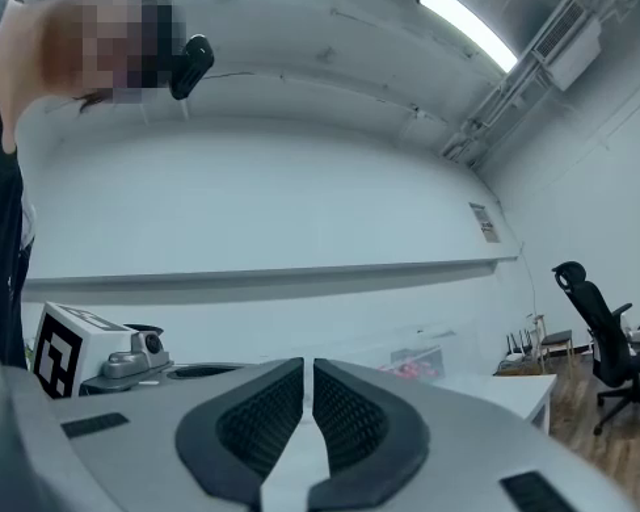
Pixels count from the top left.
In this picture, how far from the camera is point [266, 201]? 134.3 cm
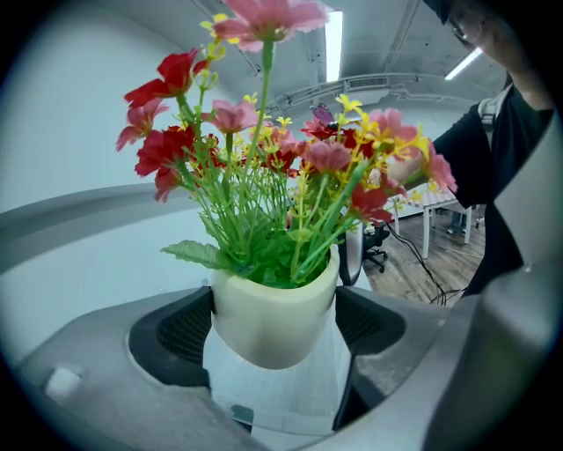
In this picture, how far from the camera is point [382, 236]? 137.4 cm
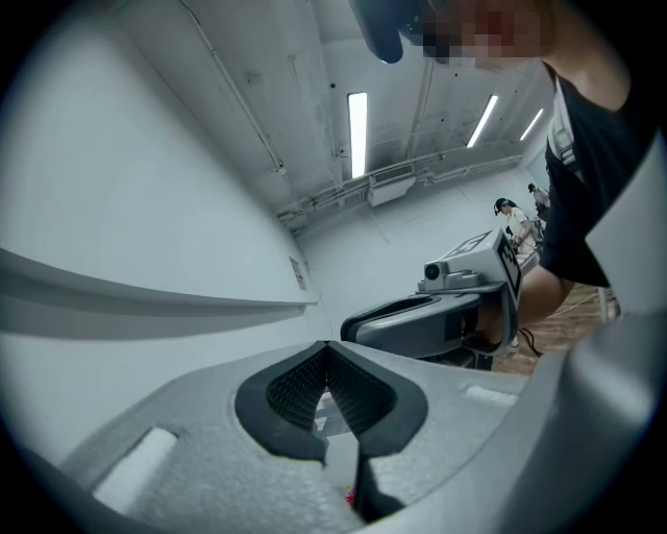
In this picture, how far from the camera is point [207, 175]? 97.4 cm
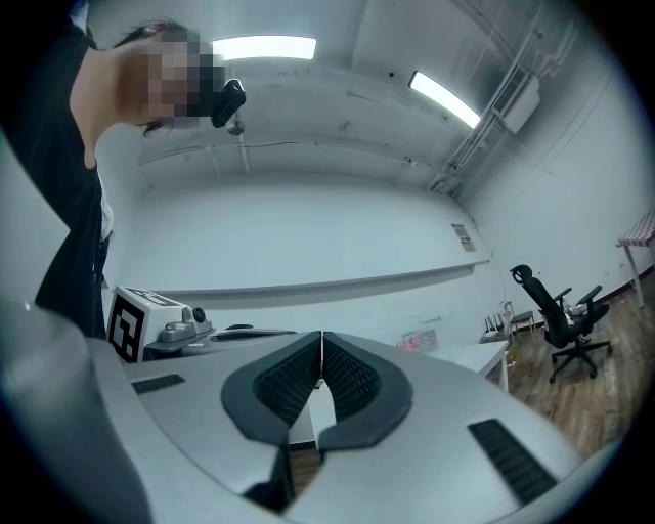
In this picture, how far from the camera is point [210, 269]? 123.3 cm
